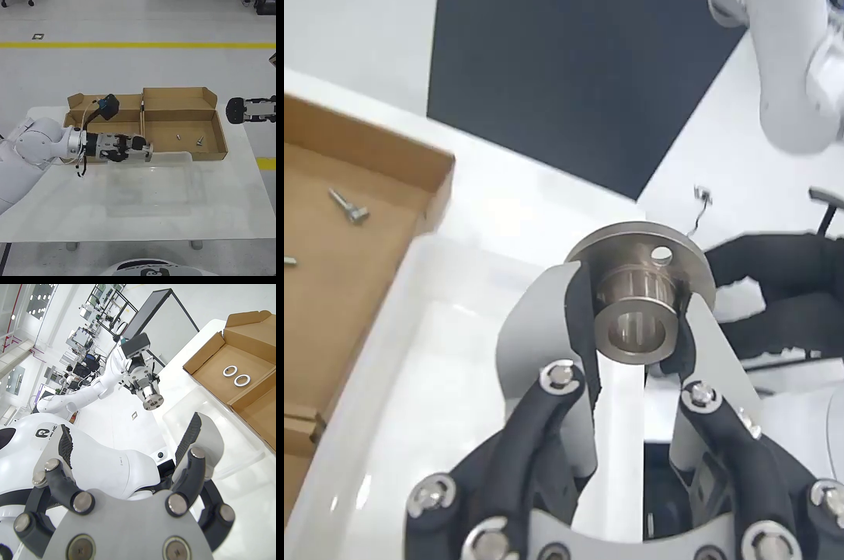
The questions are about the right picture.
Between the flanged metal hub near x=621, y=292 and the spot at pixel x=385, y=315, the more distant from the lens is the spot at pixel x=385, y=315.
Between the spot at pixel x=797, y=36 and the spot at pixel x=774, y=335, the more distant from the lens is the spot at pixel x=774, y=335.
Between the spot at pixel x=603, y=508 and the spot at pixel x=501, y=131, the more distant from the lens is the spot at pixel x=501, y=131.
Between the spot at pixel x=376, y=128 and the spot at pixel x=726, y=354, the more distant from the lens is the spot at pixel x=376, y=128.
